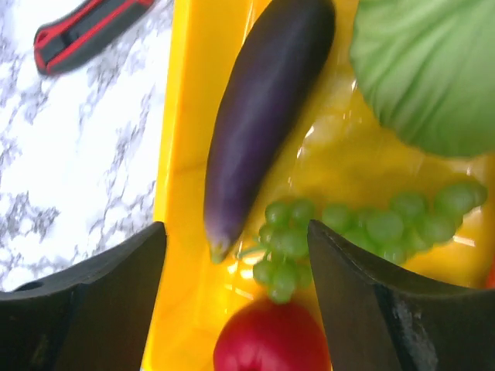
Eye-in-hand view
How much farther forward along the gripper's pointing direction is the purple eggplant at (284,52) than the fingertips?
7.6 cm
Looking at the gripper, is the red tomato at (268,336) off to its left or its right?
Right
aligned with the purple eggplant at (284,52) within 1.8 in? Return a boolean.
False
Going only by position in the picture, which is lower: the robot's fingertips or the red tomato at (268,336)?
The red tomato at (268,336)
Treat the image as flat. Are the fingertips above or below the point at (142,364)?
Above
